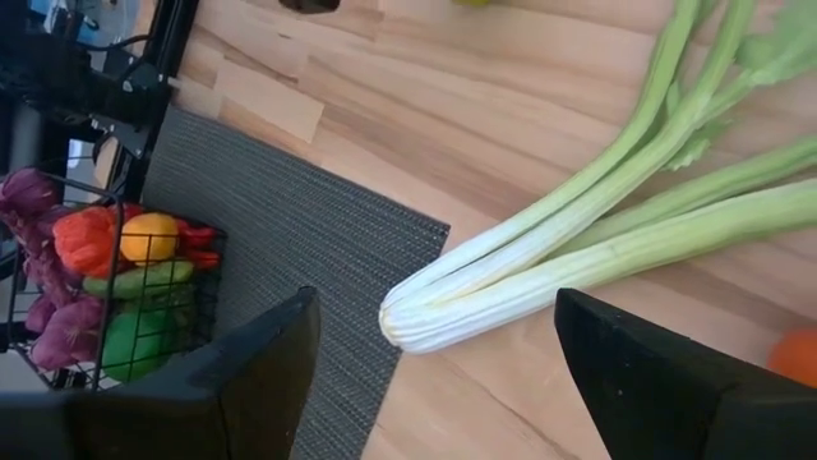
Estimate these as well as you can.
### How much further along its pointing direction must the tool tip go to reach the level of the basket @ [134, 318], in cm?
~26.8 cm

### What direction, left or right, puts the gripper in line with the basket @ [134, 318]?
left

